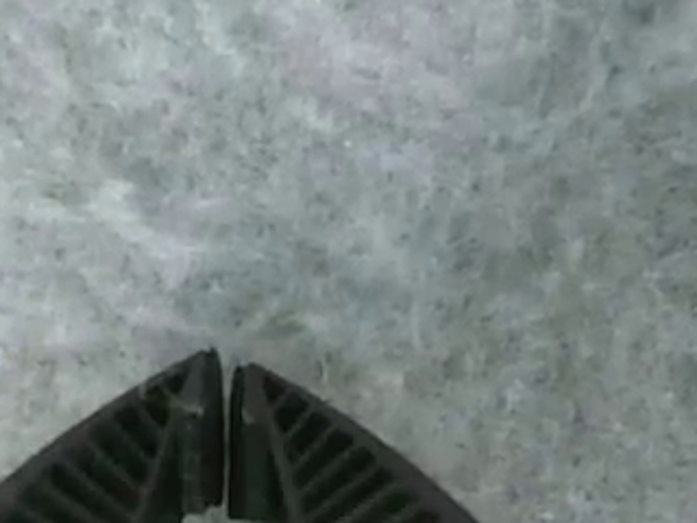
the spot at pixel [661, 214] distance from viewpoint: 5.3 inches
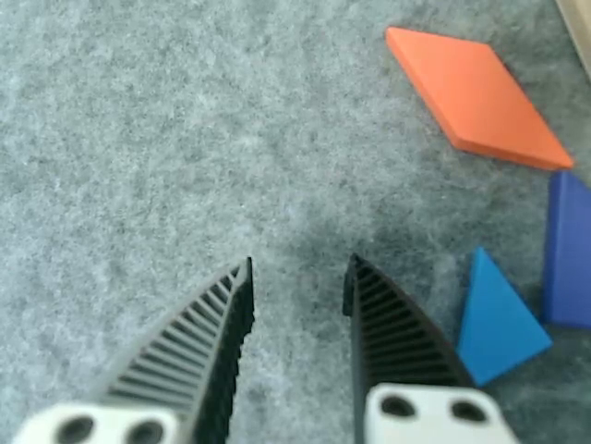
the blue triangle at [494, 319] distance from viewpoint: 5.0 inches
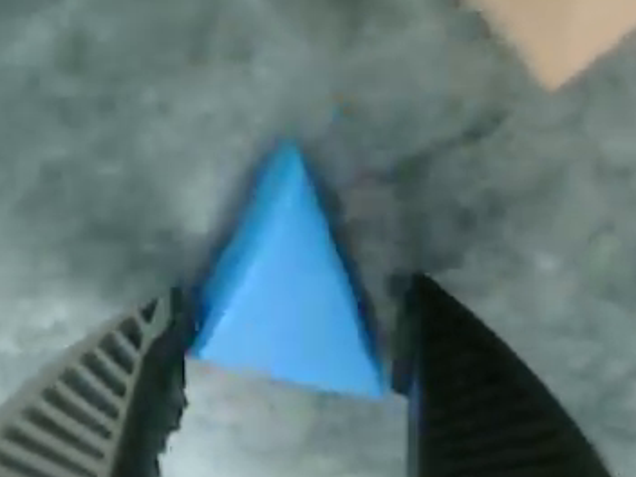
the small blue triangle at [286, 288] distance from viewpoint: 4.4 inches
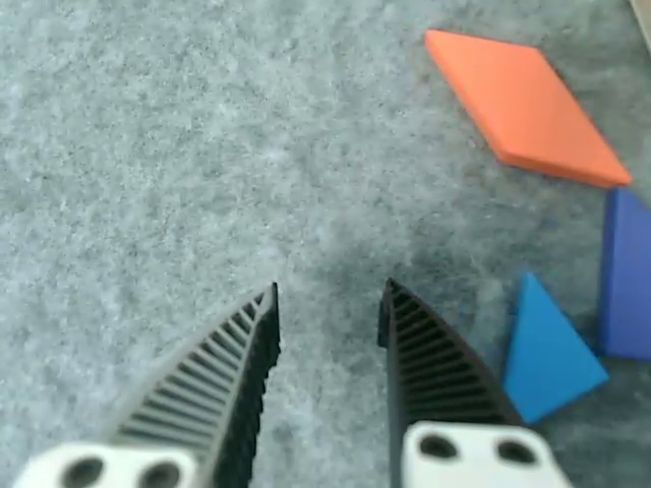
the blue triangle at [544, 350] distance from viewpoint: 5.0 inches
